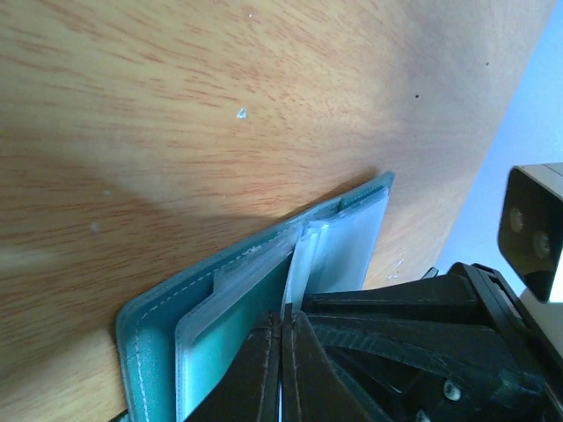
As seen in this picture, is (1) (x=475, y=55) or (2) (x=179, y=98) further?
(1) (x=475, y=55)

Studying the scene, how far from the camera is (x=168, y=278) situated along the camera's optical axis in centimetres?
9.1

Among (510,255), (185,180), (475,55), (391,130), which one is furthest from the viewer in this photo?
(475,55)

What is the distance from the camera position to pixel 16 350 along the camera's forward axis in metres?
0.07

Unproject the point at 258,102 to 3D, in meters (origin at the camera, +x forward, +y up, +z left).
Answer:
(0.091, 0.028, 0.005)

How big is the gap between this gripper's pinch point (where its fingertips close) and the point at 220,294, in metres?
0.02

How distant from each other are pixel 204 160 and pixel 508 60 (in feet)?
1.45

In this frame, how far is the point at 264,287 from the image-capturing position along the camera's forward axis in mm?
118

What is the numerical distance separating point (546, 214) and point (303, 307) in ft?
0.32

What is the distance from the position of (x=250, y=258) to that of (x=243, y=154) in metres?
0.03

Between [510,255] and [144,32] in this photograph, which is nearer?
[144,32]

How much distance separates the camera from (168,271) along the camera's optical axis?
9.0 centimetres

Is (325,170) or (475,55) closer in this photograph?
(325,170)

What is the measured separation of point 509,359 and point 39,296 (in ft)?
0.47

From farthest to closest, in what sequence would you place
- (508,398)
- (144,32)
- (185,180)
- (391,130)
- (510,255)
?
(391,130) → (510,255) → (508,398) → (185,180) → (144,32)

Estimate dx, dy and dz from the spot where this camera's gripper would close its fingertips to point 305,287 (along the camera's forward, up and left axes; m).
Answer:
(0.051, 0.000, -0.011)

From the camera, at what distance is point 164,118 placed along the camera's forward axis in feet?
0.23

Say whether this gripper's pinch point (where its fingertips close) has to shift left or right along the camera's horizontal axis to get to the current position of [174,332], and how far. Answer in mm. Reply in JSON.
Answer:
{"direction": "left", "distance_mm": 29}

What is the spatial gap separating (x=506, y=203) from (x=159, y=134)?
14.0 cm

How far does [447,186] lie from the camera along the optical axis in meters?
0.40

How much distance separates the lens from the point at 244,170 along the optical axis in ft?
0.32

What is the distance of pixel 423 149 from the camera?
246 mm

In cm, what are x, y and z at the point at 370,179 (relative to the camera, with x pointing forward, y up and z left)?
(18.3, 1.5, -4.9)

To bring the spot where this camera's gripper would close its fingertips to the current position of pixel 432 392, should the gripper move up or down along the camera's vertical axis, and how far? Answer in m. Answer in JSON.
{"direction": "down", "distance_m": 0.039}

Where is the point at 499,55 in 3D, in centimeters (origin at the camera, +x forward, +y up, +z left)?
(33.5, 15.0, -21.6)

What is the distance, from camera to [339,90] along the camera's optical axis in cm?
12.2
